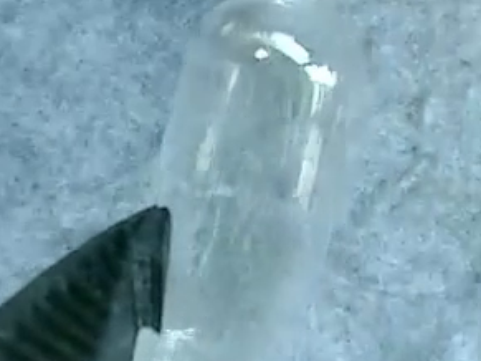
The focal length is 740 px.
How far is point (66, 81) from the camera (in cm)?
18.5
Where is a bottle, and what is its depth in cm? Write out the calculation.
Location: (252, 174)
Edges: (154, 178), (348, 199)
Size in the image = sqrt((348 - 154)**2 + (199 - 178)**2) = 195 px
Actual size ~ 4.9 cm
Distance from the camera = focal length * actual size / size in the image = 740 * 4.9 / 195 = 18.6 cm
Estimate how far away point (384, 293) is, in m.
0.188
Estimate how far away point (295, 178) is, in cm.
18.7
